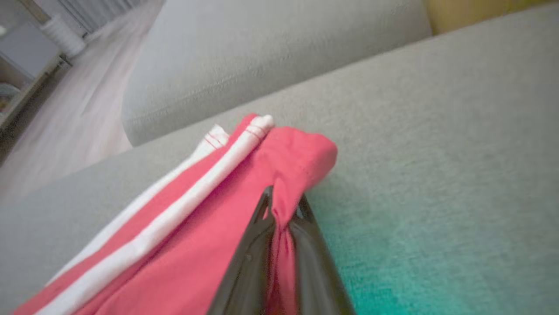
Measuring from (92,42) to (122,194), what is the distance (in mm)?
3304

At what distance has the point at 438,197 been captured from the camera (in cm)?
10.6

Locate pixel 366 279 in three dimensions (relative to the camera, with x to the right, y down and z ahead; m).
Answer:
(0.039, 0.047, 0.096)

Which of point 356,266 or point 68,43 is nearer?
point 356,266

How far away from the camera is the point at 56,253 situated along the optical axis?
17.8cm

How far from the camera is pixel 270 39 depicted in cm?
31.5

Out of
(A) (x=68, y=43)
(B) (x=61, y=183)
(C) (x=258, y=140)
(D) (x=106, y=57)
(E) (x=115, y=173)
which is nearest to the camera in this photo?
(C) (x=258, y=140)

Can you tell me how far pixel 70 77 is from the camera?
6.263 ft

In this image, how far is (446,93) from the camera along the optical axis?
0.140 meters

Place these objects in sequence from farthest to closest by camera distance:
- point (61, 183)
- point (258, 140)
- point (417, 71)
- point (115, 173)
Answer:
1. point (61, 183)
2. point (115, 173)
3. point (417, 71)
4. point (258, 140)

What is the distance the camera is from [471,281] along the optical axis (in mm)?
85

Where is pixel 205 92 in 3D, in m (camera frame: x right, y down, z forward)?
(-0.120, -0.131, 0.341)

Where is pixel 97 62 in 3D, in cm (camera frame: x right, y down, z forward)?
(-162.0, -99.4, 183.6)

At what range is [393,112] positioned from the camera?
0.144 metres

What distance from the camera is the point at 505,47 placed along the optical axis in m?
0.147

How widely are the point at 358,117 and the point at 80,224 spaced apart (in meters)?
0.253

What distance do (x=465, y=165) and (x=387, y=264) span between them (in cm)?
6.7

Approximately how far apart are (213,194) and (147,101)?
320 millimetres

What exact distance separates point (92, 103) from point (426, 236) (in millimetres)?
1885

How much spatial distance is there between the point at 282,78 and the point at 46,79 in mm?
3176

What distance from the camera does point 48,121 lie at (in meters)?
1.512

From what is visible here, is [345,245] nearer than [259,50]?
Yes
